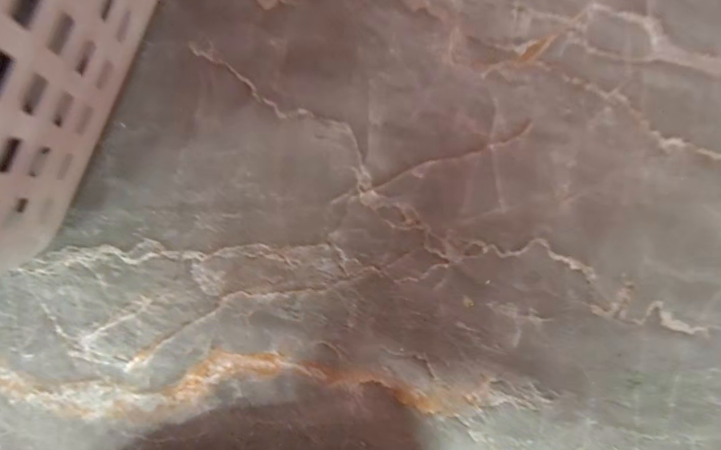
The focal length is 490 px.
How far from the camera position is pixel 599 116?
0.14m

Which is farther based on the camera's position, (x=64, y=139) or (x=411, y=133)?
(x=411, y=133)

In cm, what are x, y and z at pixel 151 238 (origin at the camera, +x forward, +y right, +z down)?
(13.2, -5.7, 0.4)

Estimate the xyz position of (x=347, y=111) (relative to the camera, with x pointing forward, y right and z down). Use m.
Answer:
(0.135, -0.004, -0.027)

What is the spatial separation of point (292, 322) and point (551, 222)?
73mm

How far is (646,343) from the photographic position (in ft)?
0.43

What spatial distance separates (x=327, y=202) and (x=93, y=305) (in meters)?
0.07

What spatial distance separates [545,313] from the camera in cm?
13.1

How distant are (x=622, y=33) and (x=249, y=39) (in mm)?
97

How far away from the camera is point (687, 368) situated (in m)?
0.13

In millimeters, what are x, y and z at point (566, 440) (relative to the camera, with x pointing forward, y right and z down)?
(128, 55, 54)

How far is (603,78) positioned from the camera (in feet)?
0.45

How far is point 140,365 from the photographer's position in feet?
0.42

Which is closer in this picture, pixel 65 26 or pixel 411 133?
pixel 65 26

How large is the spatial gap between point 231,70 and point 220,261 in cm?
4.8

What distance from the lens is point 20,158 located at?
0.10 m

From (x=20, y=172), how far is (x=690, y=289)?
0.525 ft

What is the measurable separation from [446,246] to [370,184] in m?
0.03

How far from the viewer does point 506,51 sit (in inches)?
5.38

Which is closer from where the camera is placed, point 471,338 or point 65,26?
point 65,26

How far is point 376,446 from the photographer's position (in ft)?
0.42
